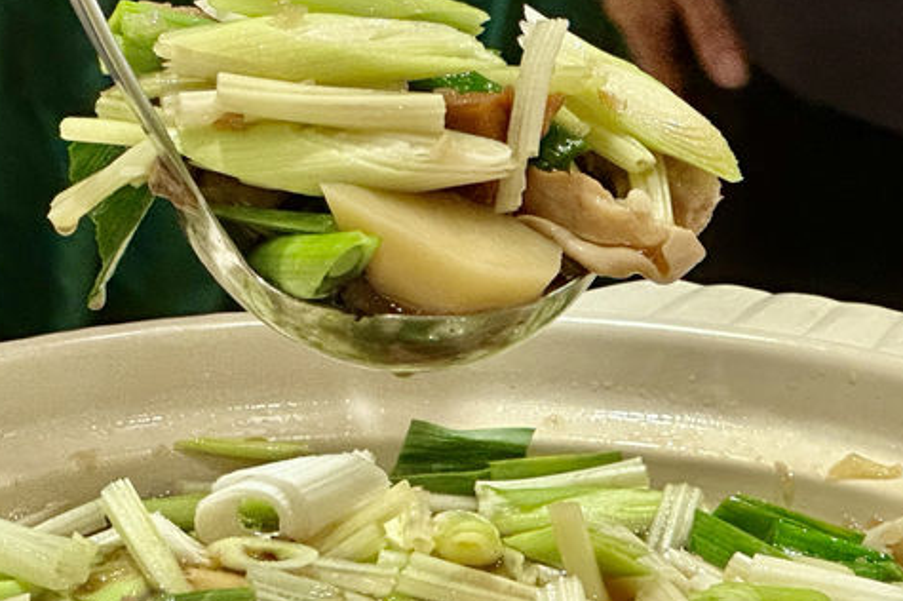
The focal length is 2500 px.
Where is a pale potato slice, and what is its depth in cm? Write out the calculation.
Location: (445, 250)
Edge pixels: (329, 208), (548, 282)
Size in pixels = √((548 − 329)² + (282 − 208)²) = 231 px
Actual size ≈ 5.6 cm
Distance = focal length × actual size ÷ size in pixels = 2500 × 5.6 ÷ 231 = 60.6 cm
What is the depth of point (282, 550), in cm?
76.7
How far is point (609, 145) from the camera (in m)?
0.64
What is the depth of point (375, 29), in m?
0.62
